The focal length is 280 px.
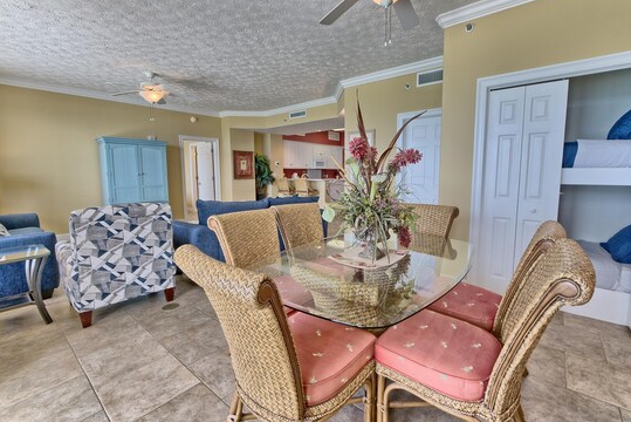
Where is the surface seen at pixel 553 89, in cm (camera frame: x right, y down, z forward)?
(196, -100, 221)

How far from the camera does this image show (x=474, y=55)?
2573mm

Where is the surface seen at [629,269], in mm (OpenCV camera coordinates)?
(2508, 460, 2145)

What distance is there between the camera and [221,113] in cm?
719

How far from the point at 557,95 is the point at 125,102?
22.9 feet

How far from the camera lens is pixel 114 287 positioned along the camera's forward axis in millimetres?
2508

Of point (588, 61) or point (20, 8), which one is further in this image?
point (20, 8)

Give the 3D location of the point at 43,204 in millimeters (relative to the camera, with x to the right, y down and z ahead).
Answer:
(-4657, -122, 5176)

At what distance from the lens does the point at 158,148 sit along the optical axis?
5941 millimetres

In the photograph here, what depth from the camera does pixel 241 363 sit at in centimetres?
109

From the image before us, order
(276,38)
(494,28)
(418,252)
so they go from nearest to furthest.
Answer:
(418,252) → (494,28) → (276,38)

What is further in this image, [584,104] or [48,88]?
[48,88]

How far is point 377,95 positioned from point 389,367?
13.4 feet

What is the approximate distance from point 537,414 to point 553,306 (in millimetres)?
1112

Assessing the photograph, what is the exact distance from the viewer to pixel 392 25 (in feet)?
9.26

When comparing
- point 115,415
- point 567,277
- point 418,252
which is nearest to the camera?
point 567,277

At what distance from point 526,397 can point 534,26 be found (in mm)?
2769

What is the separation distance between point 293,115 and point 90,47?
3.70 meters

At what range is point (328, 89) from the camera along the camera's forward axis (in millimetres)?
5195

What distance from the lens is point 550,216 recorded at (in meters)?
2.32

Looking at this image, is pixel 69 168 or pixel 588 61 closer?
pixel 588 61

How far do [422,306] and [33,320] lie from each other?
3.17 metres

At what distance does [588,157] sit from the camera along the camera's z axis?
7.40 ft
